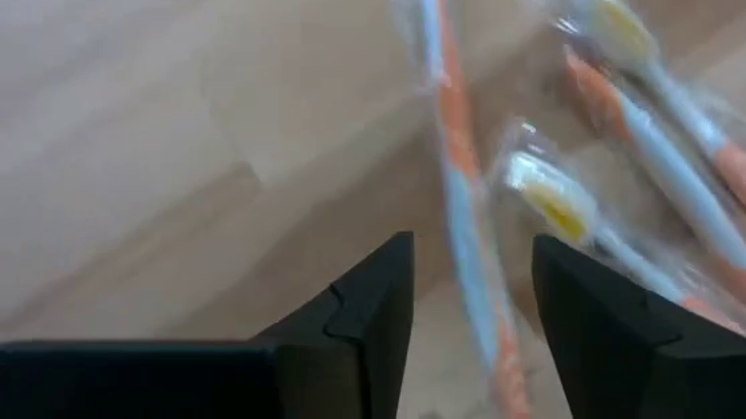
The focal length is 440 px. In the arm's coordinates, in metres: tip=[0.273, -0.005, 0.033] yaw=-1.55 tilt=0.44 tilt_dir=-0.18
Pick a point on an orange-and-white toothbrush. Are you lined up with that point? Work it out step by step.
Orange-and-white toothbrush: at (606, 18)
Spot straight below the gripper: (455, 248)
Gap right in the image ≈ 0.049 m
Gap up in the image ≈ 0.074 m
Image right, in the arm's axes = (cos(yaw), sin(yaw)) = (cos(-1.55), sin(-1.55)) = (0.021, -1.000)
Image up, in the arm's axes = (-sin(yaw), cos(yaw)) = (1.000, 0.021)
Move = gap right · image right + gap up · image up = 0.049 · (0.021, -1.000) + 0.074 · (1.000, 0.021) = (0.075, -0.047) m
New position = tip + move = (0.273, -0.005) + (0.075, -0.047) = (0.348, -0.052) m
Length of the move = √(0.075² + (-0.047)²) = 0.089 m
Lined up (within 0.02 m)? 0.089 ≥ 0.02, so no
